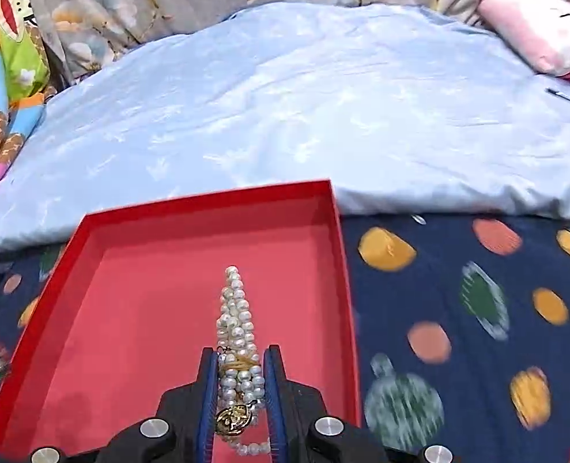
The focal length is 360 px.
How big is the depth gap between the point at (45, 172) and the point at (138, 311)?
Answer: 159 millimetres
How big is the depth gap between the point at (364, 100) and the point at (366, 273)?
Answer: 180 millimetres
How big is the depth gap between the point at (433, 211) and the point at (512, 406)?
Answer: 133 millimetres
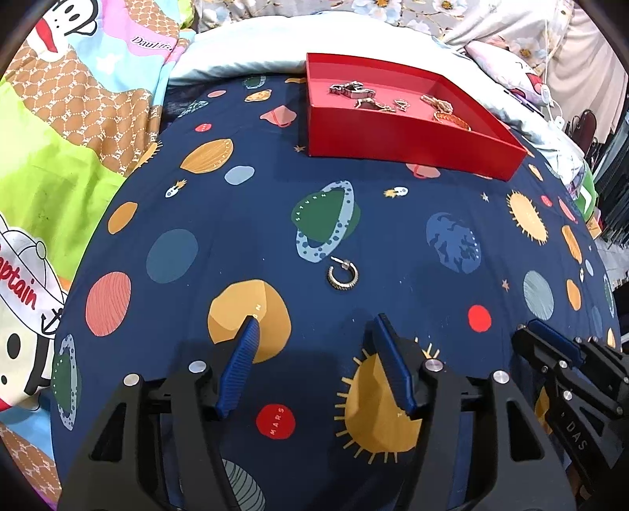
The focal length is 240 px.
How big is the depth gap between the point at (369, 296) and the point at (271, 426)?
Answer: 40 millimetres
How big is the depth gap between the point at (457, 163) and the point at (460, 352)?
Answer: 79 millimetres
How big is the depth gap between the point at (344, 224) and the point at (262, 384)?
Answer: 54 millimetres
